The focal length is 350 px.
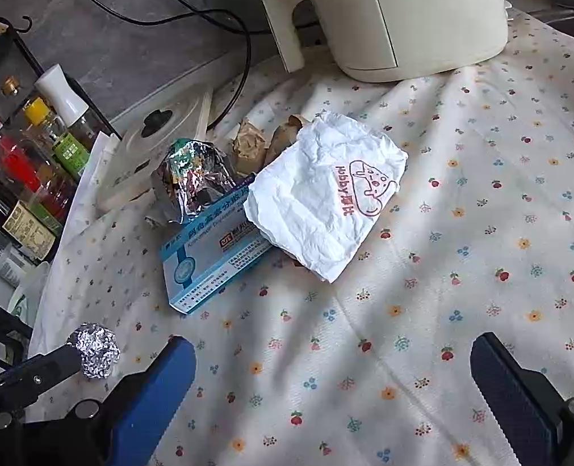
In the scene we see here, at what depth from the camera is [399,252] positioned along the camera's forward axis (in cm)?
20.9

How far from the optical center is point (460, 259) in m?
0.186

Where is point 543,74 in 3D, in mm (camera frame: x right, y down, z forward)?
(247, -160, 248)

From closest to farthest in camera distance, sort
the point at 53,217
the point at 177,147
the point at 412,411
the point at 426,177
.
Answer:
the point at 412,411, the point at 426,177, the point at 177,147, the point at 53,217

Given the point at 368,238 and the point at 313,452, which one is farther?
the point at 368,238

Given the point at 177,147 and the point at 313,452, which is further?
the point at 177,147

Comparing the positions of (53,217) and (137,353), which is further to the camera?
(53,217)

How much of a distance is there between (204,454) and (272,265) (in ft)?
0.443

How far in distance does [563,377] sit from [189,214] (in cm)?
28.1

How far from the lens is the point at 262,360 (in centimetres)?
19.8

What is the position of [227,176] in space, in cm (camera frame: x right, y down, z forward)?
(-5.2, -4.9, 29.6)

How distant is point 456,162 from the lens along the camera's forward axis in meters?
0.235

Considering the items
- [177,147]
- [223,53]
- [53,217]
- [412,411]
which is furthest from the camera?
[223,53]

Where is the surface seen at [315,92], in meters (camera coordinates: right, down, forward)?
(0.029, -0.154, 0.359)

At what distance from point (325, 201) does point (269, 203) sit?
34 millimetres

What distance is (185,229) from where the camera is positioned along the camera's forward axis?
11.14 inches

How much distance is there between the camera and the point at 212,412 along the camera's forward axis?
7.71 inches

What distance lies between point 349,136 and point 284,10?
8.71 inches

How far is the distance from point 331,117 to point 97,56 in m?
0.463

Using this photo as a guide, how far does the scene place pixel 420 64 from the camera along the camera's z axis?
29.8 centimetres

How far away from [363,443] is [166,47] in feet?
1.872

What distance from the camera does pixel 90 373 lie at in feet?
0.789

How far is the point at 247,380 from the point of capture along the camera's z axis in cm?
19.4
